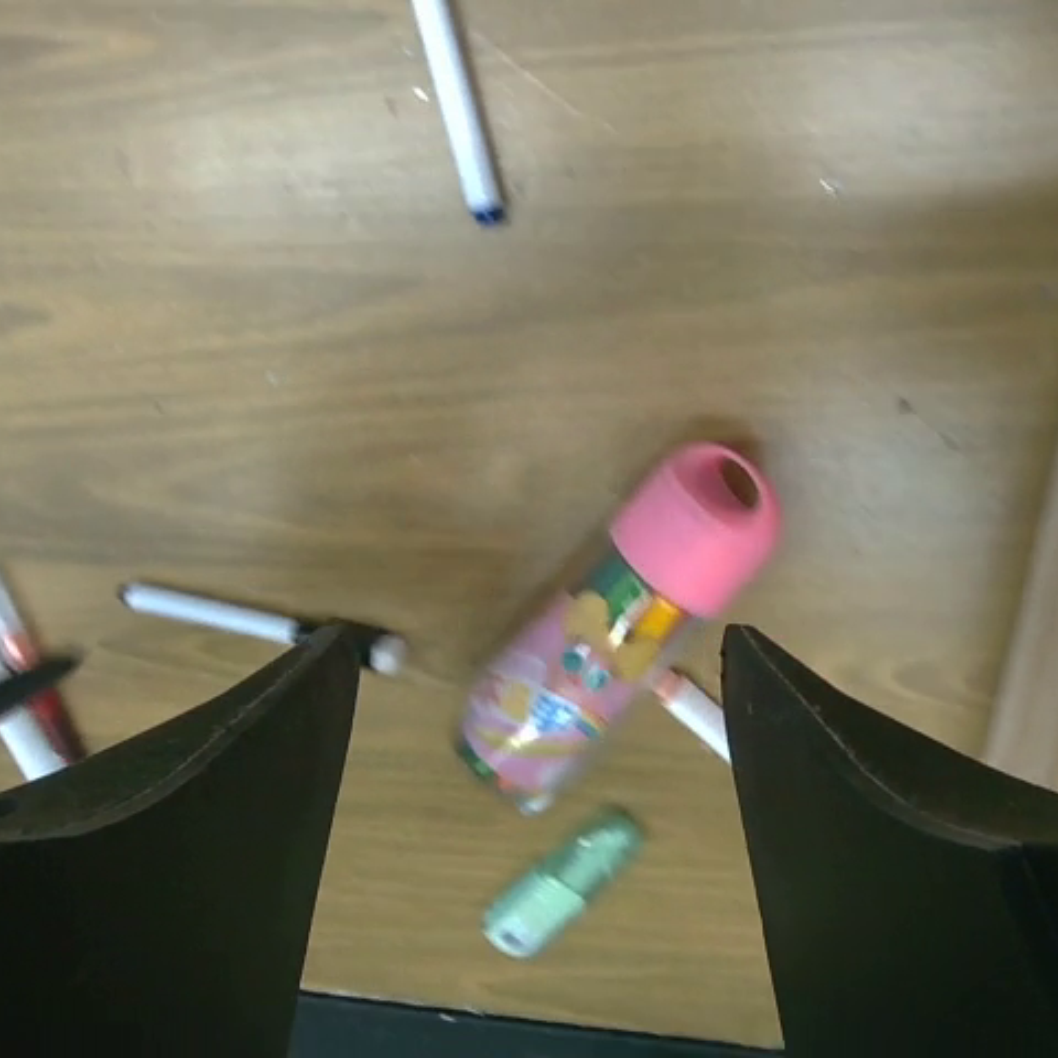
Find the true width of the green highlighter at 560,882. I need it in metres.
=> 0.024 m
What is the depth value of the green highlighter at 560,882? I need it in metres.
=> 0.340 m
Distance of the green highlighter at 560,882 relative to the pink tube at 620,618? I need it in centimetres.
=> 13.9 cm
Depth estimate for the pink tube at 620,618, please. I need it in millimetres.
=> 260 mm
